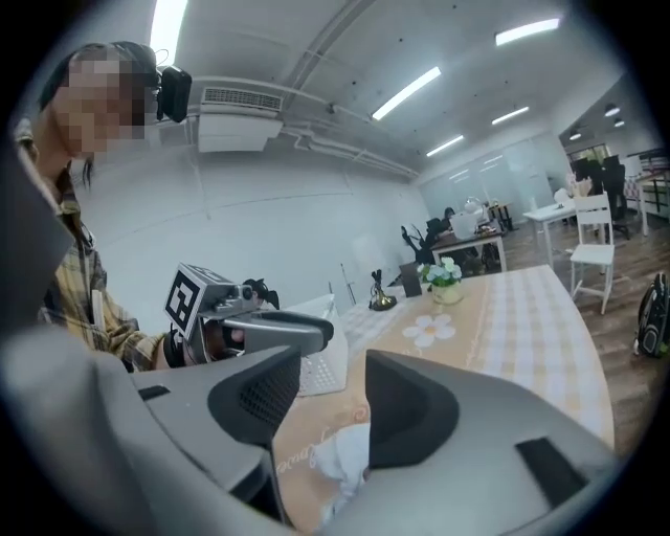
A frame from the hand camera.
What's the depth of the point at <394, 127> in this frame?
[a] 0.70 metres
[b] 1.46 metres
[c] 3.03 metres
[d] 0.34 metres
c

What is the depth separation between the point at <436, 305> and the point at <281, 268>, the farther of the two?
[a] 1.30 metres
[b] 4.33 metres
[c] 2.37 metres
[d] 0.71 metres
a

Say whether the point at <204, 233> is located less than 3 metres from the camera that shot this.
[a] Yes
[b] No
a

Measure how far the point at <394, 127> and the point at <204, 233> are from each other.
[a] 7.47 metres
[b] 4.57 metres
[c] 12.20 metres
b

